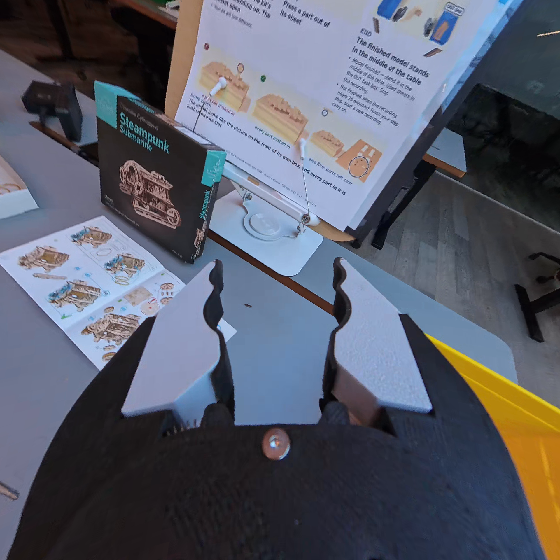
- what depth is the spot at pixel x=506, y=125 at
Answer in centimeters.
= 316.2
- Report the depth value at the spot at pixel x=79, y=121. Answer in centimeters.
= 50.6
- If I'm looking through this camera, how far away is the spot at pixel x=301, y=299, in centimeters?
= 40.0
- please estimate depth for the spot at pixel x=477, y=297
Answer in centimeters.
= 177.9
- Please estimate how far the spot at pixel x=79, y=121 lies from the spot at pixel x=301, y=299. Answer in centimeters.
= 60.8
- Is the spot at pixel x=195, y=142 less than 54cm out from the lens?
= Yes.
